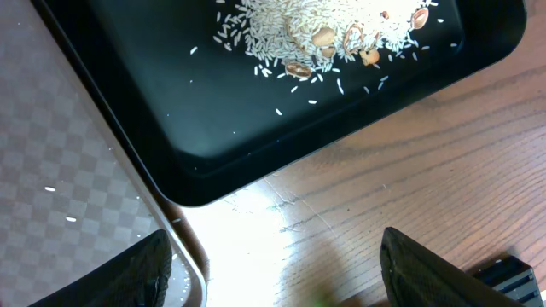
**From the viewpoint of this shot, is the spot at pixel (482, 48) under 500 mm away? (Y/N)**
Y

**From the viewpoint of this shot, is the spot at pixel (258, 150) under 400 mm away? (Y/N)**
Y

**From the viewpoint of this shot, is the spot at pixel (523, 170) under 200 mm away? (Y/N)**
N

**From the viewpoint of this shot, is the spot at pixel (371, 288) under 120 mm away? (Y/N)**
N

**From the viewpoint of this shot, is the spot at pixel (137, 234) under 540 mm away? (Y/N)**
Y

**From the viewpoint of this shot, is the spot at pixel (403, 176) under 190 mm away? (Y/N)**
N

